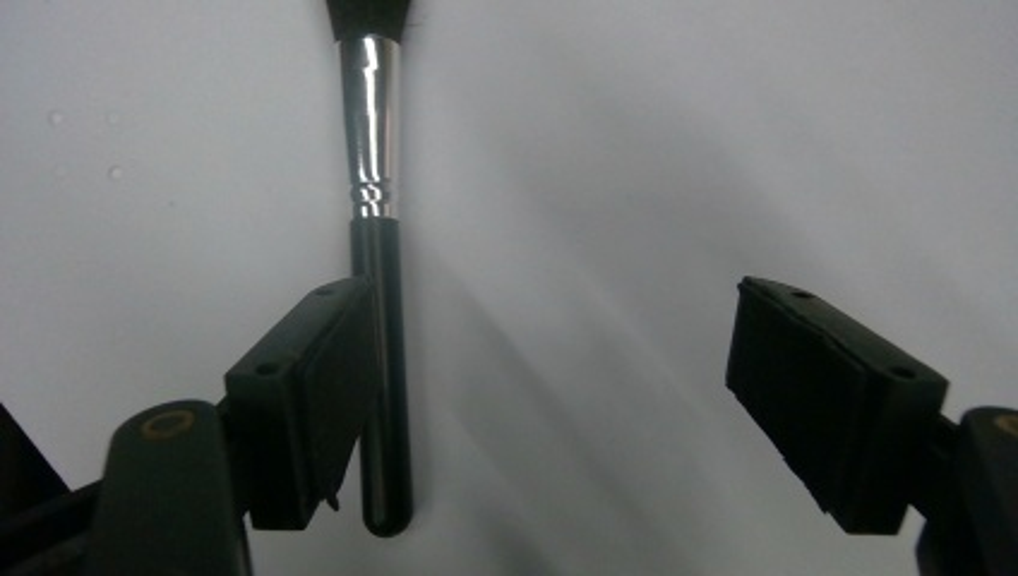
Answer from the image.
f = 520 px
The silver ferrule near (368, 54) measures 1.2 centimeters across.
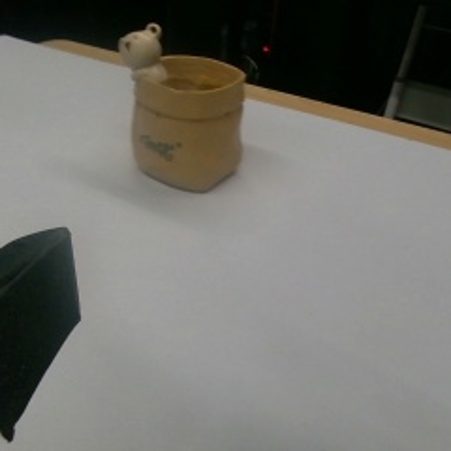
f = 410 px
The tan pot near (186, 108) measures 7.5 centimeters across.
